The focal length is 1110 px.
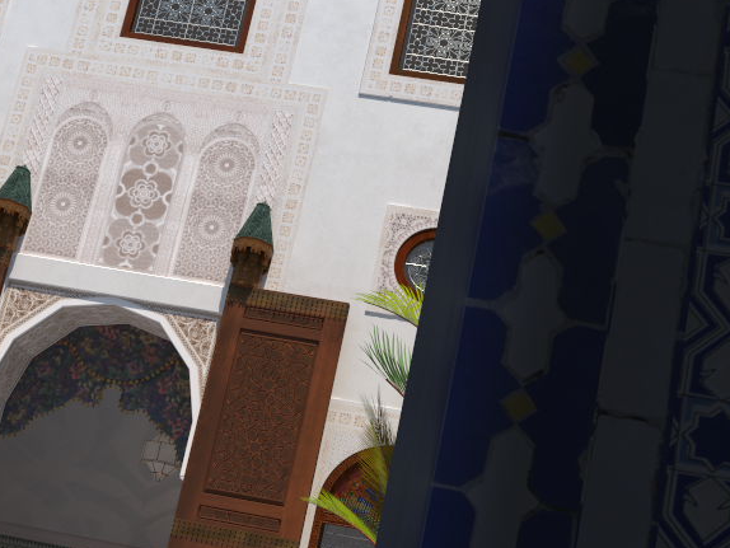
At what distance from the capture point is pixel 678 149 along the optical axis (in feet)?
0.98

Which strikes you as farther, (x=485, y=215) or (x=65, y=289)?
(x=65, y=289)

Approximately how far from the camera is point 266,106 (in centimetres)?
570

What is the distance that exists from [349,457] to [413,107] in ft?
5.86

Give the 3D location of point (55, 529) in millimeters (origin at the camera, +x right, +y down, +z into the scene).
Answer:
(-2067, 1688, 7239)

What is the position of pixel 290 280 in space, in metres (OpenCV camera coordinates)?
(-0.35, 0.03, 5.34)

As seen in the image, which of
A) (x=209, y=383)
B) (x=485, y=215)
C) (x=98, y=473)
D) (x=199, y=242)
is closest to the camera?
(x=485, y=215)

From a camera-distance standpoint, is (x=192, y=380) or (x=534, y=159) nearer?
(x=534, y=159)

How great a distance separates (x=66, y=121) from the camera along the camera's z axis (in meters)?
5.73

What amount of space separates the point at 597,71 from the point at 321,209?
204 inches

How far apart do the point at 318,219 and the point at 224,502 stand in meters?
1.45

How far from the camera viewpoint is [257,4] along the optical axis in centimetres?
593

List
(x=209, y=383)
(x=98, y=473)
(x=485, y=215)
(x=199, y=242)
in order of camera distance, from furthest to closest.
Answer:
(x=98, y=473) → (x=199, y=242) → (x=209, y=383) → (x=485, y=215)

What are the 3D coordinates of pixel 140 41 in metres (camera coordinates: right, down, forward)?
(-1.13, -1.15, 5.88)

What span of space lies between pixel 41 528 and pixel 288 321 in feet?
10.2

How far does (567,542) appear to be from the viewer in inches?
10.3

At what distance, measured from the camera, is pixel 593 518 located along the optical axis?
0.26m

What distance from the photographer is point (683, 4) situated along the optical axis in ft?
1.04

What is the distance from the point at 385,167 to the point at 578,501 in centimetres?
531

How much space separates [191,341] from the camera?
5237mm

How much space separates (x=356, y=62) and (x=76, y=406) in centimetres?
327

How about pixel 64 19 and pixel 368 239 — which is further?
pixel 64 19

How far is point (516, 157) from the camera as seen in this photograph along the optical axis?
301 mm
